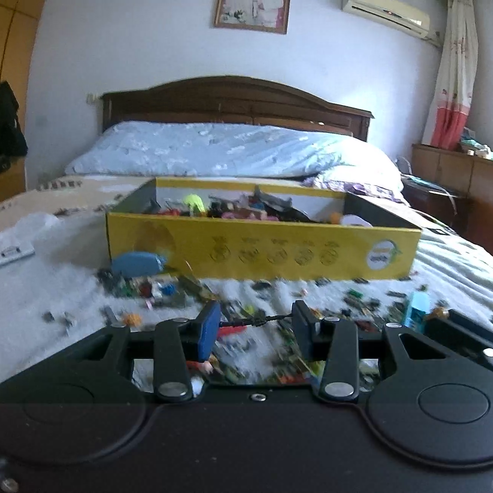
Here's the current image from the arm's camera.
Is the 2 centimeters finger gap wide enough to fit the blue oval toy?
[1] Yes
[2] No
2
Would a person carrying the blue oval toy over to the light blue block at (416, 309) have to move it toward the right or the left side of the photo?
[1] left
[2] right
2
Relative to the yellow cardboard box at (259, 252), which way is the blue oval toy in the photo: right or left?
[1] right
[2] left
2
